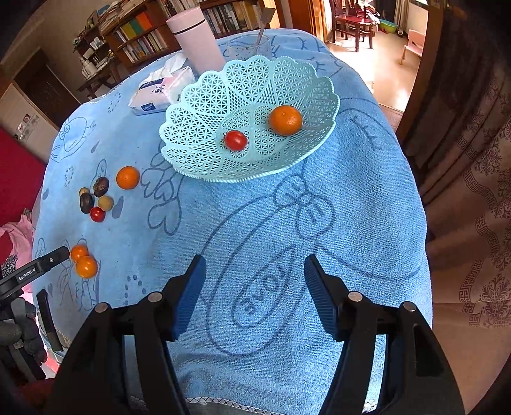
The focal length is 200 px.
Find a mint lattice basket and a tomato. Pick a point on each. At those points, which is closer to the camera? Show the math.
Mint lattice basket: pixel (204, 105), depth ≈ 25.8 cm
Tomato: pixel (235, 139), depth ≈ 22.3 cm
Depths: 22.3 < 25.8
Closer: tomato
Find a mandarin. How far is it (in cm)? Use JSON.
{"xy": [285, 120], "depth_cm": 20.7}
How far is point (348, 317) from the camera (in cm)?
6.5
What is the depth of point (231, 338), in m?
0.165
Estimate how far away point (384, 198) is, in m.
0.154
